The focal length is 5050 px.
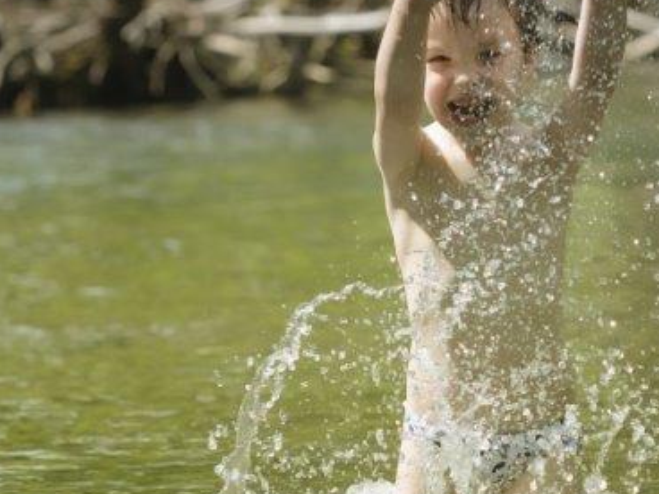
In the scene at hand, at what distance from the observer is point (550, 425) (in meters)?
10.9

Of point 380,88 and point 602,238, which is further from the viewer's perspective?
point 602,238

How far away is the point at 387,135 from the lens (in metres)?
10.8

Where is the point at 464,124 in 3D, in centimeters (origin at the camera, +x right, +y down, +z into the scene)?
(29, -27, 1095)

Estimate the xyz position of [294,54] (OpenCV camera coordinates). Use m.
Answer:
(-0.27, -1.48, 38.95)

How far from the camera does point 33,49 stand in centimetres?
3756

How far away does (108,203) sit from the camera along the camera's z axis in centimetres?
2571

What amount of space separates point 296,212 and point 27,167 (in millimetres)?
5475

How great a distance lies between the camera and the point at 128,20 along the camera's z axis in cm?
3785

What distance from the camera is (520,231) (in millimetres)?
11243

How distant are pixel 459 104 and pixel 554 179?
36 cm

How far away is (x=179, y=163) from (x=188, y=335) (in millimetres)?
11633

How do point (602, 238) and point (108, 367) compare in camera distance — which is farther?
point (602, 238)

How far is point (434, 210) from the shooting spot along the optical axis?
11.2 m

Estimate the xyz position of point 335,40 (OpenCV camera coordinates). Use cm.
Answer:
(5, -163, 3972)

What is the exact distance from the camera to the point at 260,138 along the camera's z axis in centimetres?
3185

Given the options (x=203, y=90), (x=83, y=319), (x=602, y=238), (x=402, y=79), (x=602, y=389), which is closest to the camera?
(x=402, y=79)

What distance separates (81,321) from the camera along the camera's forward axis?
18.3 metres

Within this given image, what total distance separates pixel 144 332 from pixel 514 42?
722 centimetres

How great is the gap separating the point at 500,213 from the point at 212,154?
62.3ft

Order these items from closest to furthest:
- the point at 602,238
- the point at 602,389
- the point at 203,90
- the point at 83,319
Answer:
1. the point at 602,389
2. the point at 83,319
3. the point at 602,238
4. the point at 203,90

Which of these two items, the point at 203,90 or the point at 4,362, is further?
the point at 203,90

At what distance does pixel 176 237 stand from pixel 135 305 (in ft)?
12.7
